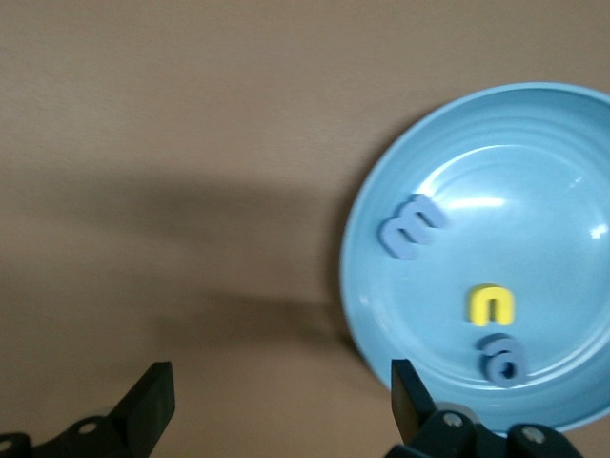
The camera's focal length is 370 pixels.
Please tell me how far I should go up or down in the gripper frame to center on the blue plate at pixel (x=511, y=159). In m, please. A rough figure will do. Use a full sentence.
The up/down move of the end effector in its own frame that lines it up with the blue plate is 0.09 m up.

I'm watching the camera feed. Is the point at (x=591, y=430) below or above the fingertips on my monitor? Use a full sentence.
In the 2D image, the point at (x=591, y=430) is below the fingertips.

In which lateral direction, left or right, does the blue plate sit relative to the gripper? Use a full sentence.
With respect to the fingers, the blue plate is located on the right.

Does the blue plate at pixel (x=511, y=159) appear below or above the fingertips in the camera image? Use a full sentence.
In the camera image, the blue plate at pixel (x=511, y=159) is above the fingertips.

